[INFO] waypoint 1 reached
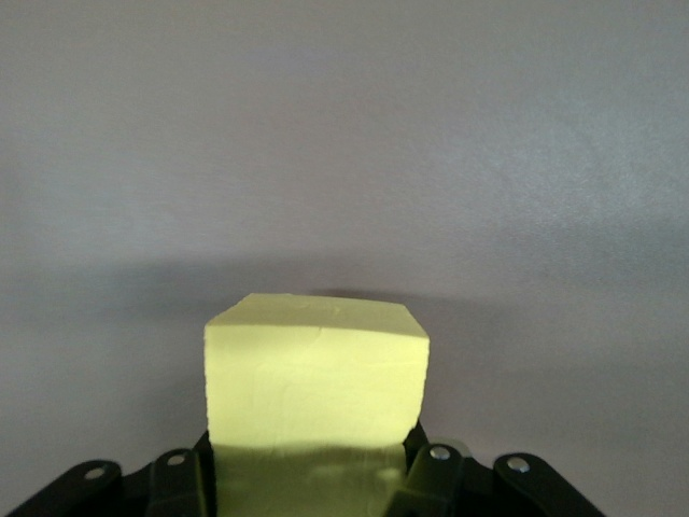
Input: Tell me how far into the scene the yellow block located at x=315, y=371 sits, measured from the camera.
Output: In this image, the depth of the yellow block located at x=315, y=371 is roughly 11.3 centimetres.
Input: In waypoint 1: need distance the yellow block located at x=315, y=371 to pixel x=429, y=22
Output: The real-world distance between the yellow block located at x=315, y=371 and pixel x=429, y=22 is approximately 16.7 centimetres.
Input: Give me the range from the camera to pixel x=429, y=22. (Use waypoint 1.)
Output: The estimated depth of pixel x=429, y=22 from the camera is 19.1 centimetres.
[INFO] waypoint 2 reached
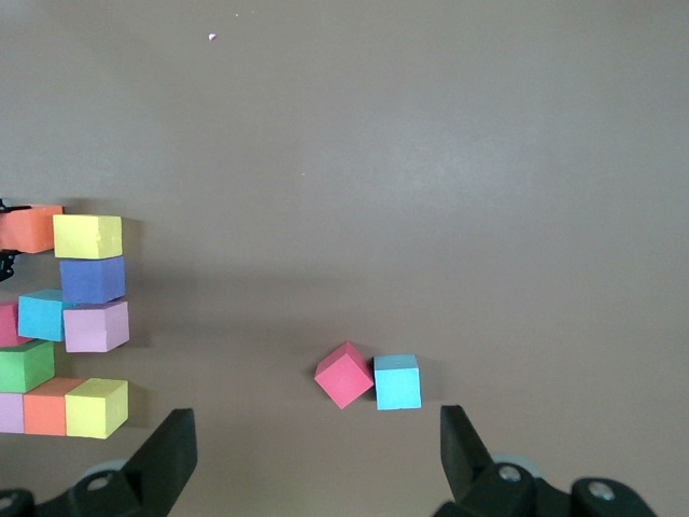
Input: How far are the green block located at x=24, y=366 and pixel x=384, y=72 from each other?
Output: Between the green block located at x=24, y=366 and pixel x=384, y=72, the distance is 65.7 centimetres.
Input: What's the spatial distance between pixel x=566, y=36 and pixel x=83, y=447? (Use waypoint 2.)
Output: Pixel x=83, y=447 lies at a distance from pixel x=566, y=36 of about 95.1 centimetres.
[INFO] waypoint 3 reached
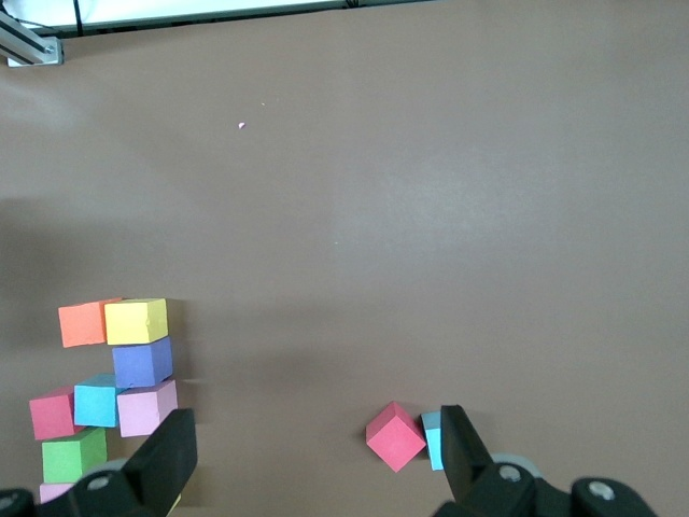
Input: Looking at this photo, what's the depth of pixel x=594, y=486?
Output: Looking through the camera, pixel x=594, y=486 is about 9.7 centimetres away.
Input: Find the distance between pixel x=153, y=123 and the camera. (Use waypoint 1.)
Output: Pixel x=153, y=123 lies at roughly 20.5 centimetres from the camera.
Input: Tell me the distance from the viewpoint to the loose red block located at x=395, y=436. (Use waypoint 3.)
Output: The loose red block located at x=395, y=436 has a depth from the camera of 57.5 centimetres.
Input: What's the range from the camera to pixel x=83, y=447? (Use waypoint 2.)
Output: Pixel x=83, y=447 is at a depth of 66.2 centimetres.
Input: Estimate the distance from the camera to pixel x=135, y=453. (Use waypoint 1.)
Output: The z-distance from the camera to pixel x=135, y=453 is 21.3 centimetres.
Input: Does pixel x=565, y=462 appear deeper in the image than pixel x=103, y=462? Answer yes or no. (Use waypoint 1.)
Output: yes
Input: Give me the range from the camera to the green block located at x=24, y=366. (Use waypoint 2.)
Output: The camera is separated from the green block located at x=24, y=366 by 58.5 centimetres.
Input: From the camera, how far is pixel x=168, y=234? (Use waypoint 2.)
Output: From the lens, pixel x=168, y=234 is about 61.9 centimetres away.
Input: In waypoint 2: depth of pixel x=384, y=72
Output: The depth at pixel x=384, y=72 is 58.2 centimetres.
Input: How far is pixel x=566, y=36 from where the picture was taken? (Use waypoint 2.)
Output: The camera sees pixel x=566, y=36 at a depth of 56.7 centimetres.
